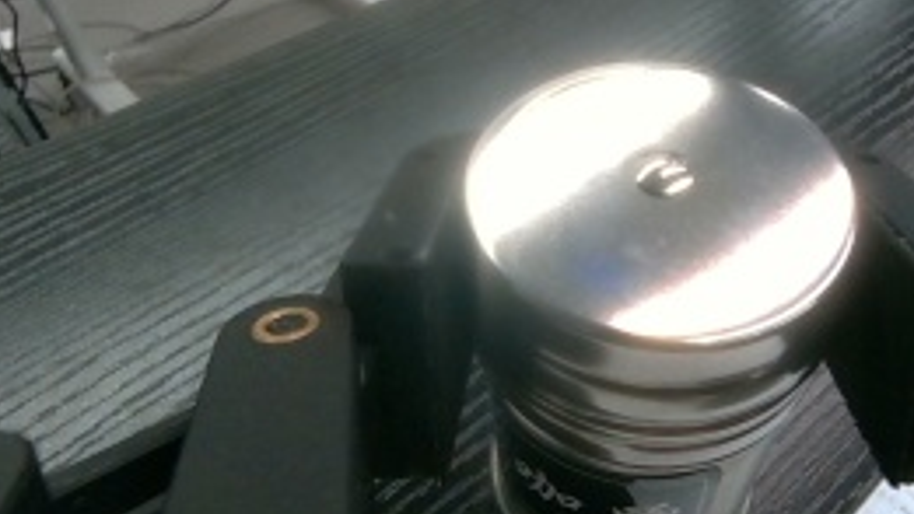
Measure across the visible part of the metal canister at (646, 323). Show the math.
Real size: about 2.9 cm
Opposite edges: (481, 323), (817, 323)
Size in the image = 817 - 481 = 336 px
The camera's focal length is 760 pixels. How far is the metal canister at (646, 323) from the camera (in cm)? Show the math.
Depth = focal length * real size / size in the image = 760 * 2.9 / 336 = 6.6 cm
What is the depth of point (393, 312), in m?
0.07
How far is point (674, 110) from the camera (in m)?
0.07
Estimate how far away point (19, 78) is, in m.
1.53
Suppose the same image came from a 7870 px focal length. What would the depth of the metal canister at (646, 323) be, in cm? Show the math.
Depth = focal length * real size / size in the image = 7870 * 2.9 / 336 = 67.9 cm
